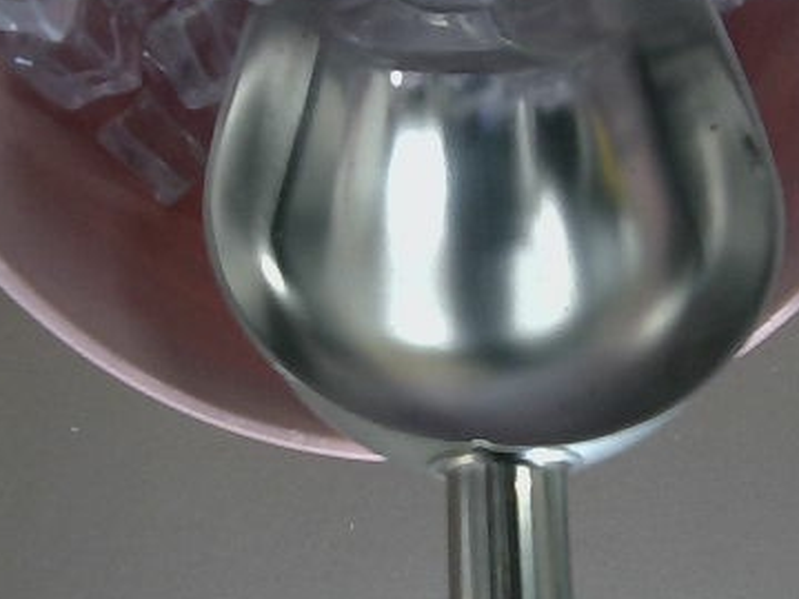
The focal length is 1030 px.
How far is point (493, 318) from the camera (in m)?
0.141
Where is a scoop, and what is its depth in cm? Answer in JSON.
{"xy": [498, 220], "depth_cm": 14.3}
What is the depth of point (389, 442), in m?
0.141
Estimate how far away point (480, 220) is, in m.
0.143
